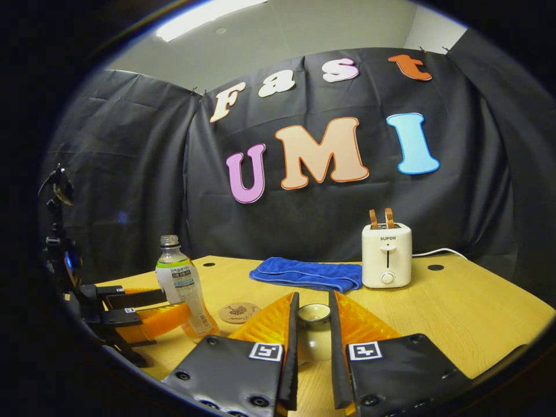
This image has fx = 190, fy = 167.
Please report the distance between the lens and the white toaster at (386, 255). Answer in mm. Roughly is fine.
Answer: 352mm.
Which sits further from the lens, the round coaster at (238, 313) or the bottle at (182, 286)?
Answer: The round coaster.
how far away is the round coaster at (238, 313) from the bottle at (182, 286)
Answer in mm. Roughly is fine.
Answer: 188mm.
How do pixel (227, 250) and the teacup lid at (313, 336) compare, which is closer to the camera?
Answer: The teacup lid at (313, 336).
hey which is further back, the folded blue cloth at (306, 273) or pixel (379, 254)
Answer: The folded blue cloth at (306, 273).
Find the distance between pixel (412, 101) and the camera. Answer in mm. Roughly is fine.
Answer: 524mm.
